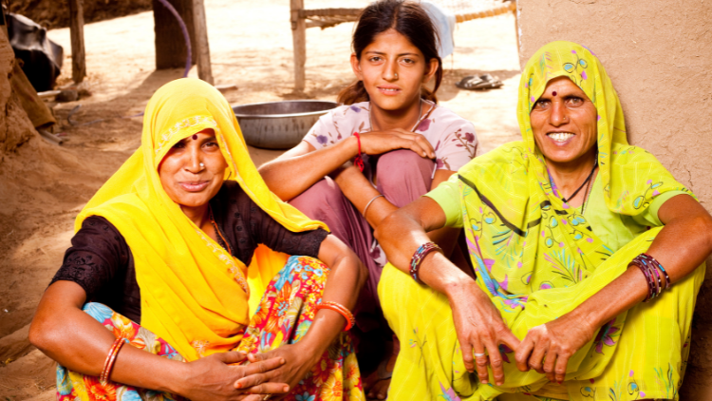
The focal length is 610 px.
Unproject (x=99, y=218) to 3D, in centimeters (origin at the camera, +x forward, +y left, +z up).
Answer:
(186, 79, -5)

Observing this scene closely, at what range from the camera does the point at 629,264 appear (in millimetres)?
1736

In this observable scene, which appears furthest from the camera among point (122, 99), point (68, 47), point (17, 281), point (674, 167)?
point (68, 47)

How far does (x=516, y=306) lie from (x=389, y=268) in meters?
0.43

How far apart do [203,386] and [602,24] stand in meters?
2.02

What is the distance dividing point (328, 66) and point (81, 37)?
12.8 feet

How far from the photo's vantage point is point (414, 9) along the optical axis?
103 inches

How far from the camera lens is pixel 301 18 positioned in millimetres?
8586

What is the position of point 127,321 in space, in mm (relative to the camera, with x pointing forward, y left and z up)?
(1755, 661, -350)

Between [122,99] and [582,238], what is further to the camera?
[122,99]

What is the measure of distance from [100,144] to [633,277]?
5.49 m

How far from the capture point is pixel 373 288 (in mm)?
2592

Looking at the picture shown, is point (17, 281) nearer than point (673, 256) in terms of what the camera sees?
No

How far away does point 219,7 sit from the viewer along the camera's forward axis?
16.4 meters

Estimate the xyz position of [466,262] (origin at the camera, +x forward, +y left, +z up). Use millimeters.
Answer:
(2562, -468, -263)

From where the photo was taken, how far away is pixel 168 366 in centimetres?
166

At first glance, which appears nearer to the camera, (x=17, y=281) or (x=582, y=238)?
(x=582, y=238)

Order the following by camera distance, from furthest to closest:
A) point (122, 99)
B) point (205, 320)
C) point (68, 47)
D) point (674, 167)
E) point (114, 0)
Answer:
1. point (114, 0)
2. point (68, 47)
3. point (122, 99)
4. point (674, 167)
5. point (205, 320)

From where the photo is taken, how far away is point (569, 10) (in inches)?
99.3

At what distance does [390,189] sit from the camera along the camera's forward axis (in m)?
2.47

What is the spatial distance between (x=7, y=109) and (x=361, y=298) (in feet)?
11.5

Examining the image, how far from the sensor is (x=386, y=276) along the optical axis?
205cm

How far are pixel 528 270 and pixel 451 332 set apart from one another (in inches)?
14.2
